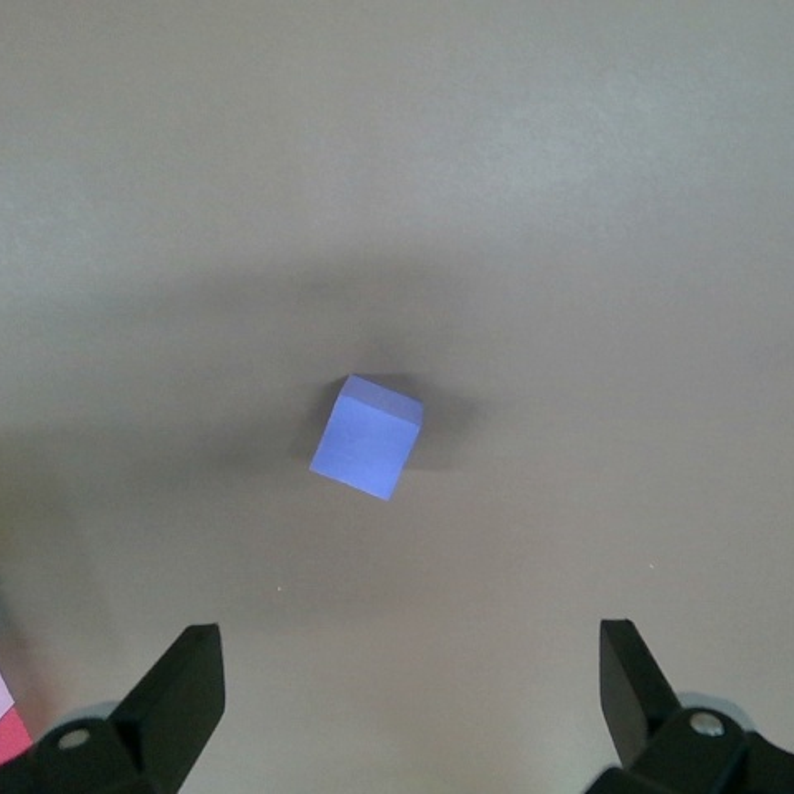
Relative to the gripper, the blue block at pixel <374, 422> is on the left.
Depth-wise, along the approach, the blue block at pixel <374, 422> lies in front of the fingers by 27.3 centimetres.
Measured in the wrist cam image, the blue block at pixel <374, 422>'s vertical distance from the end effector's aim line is 1.3 centimetres up.
